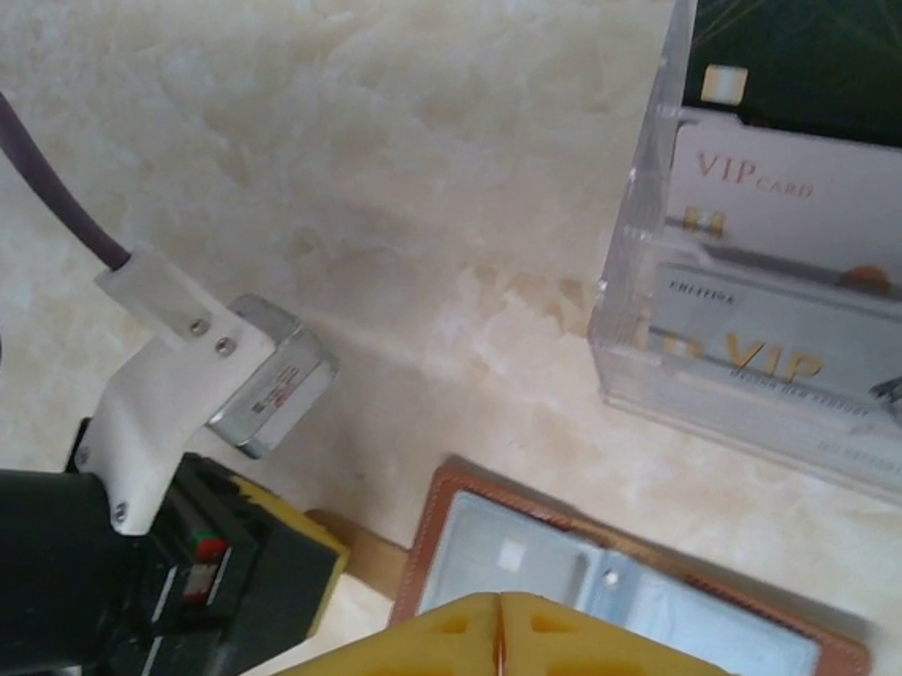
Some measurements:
sideways offset of the dark VIP card at (885, 72) from fingertips: 9 centimeters to the right
camera depth of the dark VIP card at (885, 72): 15 centimeters
vertical aim offset for the dark VIP card at (885, 72), gripper frame: 8 centimeters up
